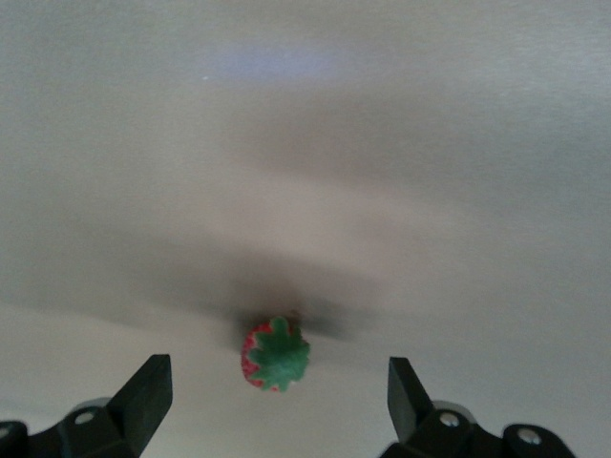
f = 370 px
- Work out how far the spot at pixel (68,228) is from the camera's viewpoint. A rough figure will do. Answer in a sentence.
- The estimated depth of the spot at pixel (68,228) from the camera is 16 centimeters.
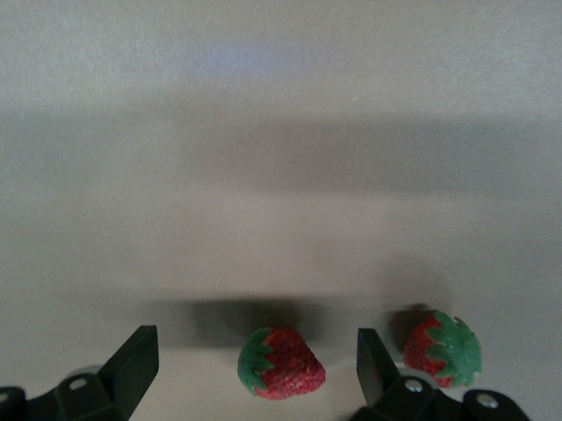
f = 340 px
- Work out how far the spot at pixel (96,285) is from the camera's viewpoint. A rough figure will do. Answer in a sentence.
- The estimated depth of the spot at pixel (96,285) from the camera is 16 centimeters.
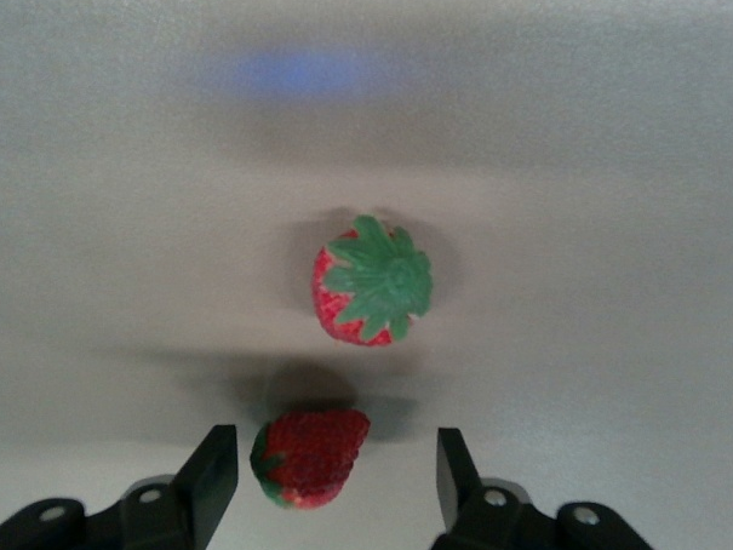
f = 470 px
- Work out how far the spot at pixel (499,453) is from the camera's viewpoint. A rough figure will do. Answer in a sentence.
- The estimated depth of the spot at pixel (499,453) from the camera is 17 centimeters.
